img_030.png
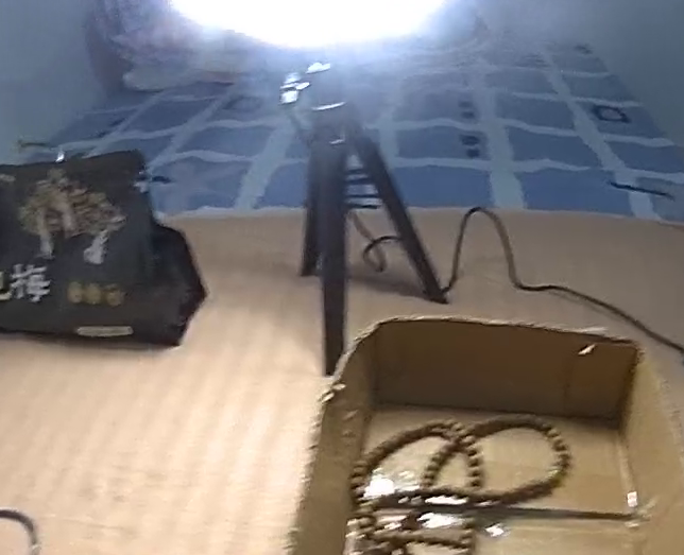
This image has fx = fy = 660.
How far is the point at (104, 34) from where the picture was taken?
1129 millimetres

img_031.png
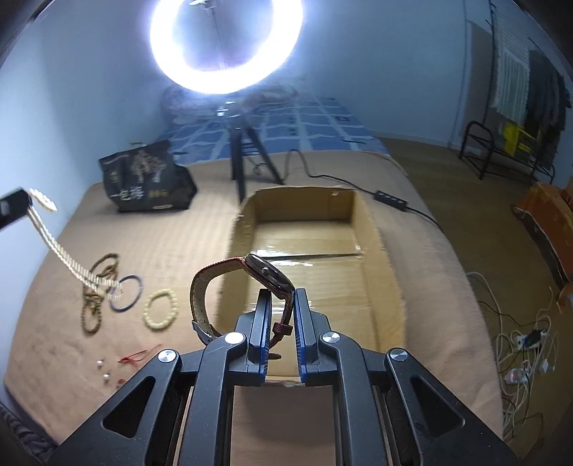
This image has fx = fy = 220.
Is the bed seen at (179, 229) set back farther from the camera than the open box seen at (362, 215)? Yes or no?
Yes

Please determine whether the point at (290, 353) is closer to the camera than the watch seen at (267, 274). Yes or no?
No

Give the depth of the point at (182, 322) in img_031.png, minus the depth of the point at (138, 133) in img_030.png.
-726 millimetres

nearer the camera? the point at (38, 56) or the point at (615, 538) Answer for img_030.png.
The point at (615, 538)

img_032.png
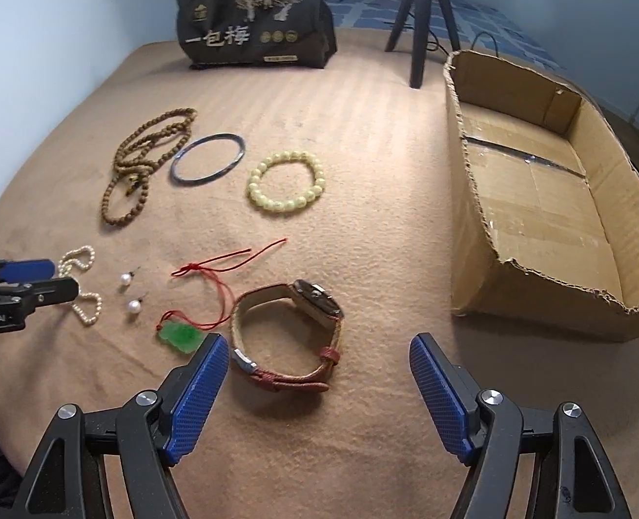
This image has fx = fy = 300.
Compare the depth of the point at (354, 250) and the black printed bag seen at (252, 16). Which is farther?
The black printed bag seen at (252, 16)

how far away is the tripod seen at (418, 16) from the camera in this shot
254 millimetres

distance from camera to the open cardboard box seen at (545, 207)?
187 millimetres

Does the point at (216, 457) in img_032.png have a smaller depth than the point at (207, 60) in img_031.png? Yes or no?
Yes

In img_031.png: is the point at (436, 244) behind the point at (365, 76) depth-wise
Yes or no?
No

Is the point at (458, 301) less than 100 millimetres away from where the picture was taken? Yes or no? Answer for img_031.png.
No

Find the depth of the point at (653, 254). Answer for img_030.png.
552 millimetres

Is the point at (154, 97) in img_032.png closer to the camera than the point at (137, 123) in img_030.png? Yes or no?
Yes

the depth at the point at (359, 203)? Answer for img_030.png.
690 millimetres

